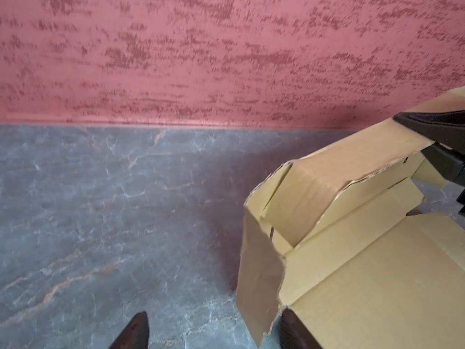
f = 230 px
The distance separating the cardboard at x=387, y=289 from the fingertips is 12.9 in.
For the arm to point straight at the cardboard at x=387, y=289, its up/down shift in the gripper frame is 6.5 in down.
